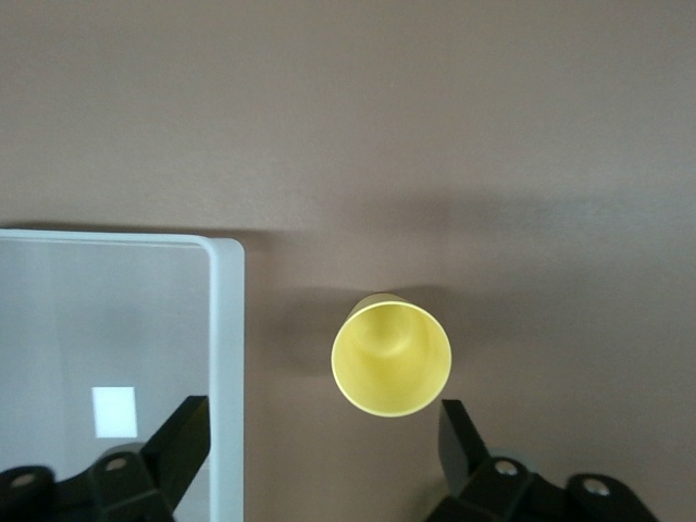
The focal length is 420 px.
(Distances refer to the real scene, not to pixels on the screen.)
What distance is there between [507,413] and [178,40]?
404 millimetres

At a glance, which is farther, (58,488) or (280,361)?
(280,361)

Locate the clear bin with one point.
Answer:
(109, 326)

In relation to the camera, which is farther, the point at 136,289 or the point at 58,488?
the point at 136,289

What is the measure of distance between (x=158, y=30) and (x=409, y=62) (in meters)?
0.196

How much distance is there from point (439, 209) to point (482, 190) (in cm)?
3.7

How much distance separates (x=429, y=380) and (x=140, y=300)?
24.1 centimetres

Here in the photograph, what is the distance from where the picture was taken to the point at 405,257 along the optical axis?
1.129 feet

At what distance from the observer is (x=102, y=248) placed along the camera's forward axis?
1.124ft

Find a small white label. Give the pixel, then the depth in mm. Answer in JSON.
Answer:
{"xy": [113, 412], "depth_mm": 360}

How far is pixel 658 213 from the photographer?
1.113ft

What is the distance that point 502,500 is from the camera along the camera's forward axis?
0.307 ft

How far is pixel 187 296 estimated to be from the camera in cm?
34.8

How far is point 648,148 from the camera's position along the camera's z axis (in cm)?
33.3

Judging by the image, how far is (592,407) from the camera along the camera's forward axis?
359 millimetres

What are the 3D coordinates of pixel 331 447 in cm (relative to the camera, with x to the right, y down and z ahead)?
(-1.8, 15.8, 36.5)

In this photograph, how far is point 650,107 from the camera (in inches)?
12.96

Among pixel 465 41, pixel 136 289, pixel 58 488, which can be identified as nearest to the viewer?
pixel 58 488

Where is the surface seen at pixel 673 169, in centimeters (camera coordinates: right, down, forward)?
(25.8, -7.7, 33.5)
